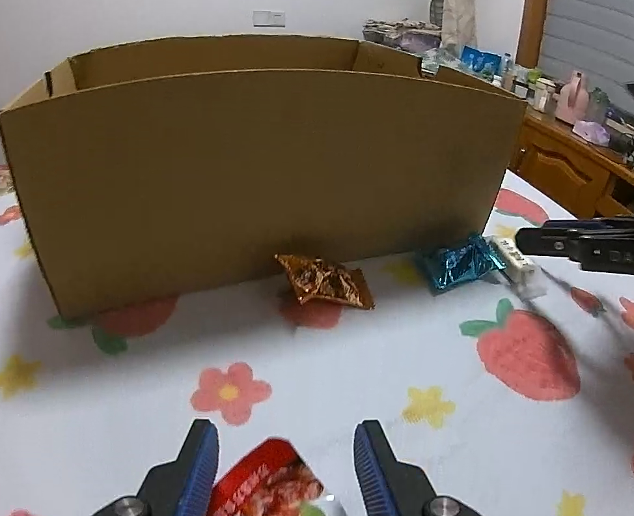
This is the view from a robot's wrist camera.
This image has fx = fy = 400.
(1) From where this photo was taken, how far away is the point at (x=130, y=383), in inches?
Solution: 6.4 in
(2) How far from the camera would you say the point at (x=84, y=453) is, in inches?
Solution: 5.1 in
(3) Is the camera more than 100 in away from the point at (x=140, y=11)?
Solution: no
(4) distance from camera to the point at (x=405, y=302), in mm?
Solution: 233 mm
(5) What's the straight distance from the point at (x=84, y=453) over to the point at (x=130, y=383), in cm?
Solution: 4.1 cm
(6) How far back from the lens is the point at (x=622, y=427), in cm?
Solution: 16.9 cm
